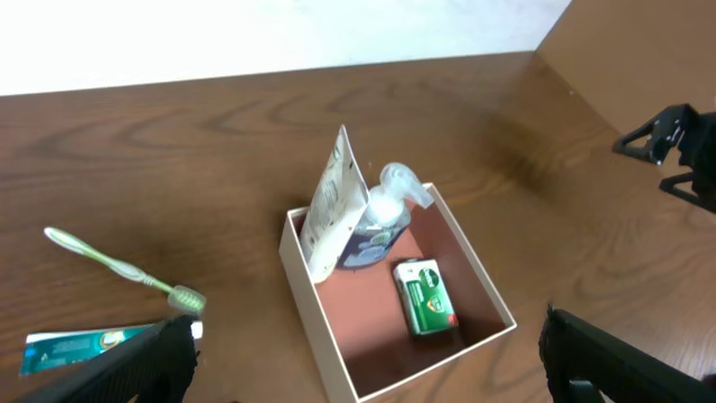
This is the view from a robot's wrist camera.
Query: Taking error as where the robot ended minus where it should be, in image x increasing rightward: if it should be at the toothbrush @ (187, 300) but ended at the Pantene tube @ (339, 202), is the error positive or negative?
Result: Positive.
Query: Could the gripper sweep through the whole left half of the photo and hit the toothbrush @ (187, 300)?
Result: Yes.
Query: Which of the toothbrush @ (187, 300) or the Pantene tube @ (339, 202) sits with a smaller gap to the image's upper border?
Result: The Pantene tube.
